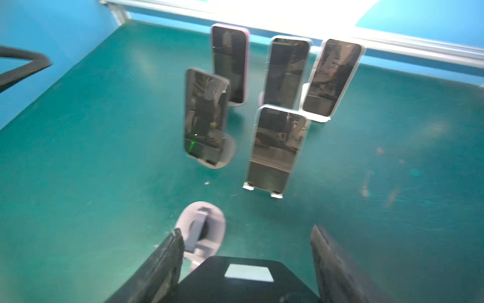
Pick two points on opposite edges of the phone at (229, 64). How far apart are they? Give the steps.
Actual span ≈ 6.9 cm
Endpoints: (213, 64), (247, 65)
Apparent span = √((247 - 213)² + (65 - 64)²) = 34 px
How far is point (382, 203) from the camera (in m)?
0.313
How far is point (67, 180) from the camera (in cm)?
32.7
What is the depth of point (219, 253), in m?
0.274
